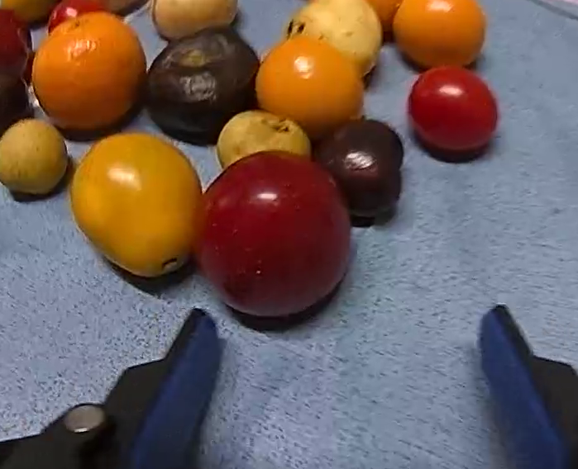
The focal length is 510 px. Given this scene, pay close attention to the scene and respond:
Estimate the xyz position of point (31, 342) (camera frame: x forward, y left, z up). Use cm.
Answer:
(12.9, 7.3, -3.1)

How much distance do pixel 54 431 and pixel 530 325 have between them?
0.121 m

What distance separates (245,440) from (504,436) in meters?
0.064

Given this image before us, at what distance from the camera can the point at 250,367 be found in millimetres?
127

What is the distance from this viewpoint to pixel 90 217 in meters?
0.128

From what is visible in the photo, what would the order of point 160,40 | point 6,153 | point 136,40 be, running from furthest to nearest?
1. point 160,40
2. point 136,40
3. point 6,153

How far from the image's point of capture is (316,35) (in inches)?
6.88

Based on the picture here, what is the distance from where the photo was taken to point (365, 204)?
0.476 ft

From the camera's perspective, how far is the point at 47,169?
15.6 centimetres

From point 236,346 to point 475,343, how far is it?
0.064m

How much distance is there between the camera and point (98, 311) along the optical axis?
136mm

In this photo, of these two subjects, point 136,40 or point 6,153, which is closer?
point 6,153

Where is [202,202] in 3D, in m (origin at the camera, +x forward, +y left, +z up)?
(0.128, 0.022, 0.008)

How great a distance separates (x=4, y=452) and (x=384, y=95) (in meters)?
0.173

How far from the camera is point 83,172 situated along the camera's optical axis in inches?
5.23

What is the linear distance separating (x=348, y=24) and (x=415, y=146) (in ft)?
0.169

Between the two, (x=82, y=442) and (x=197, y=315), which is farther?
(x=197, y=315)

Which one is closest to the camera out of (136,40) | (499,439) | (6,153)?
(499,439)

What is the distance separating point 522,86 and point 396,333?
0.418ft

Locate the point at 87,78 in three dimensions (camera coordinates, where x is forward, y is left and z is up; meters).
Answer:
(0.161, 0.071, 0.052)

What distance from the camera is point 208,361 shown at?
116 mm

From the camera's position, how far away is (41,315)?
0.135 metres

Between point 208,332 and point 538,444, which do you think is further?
point 208,332
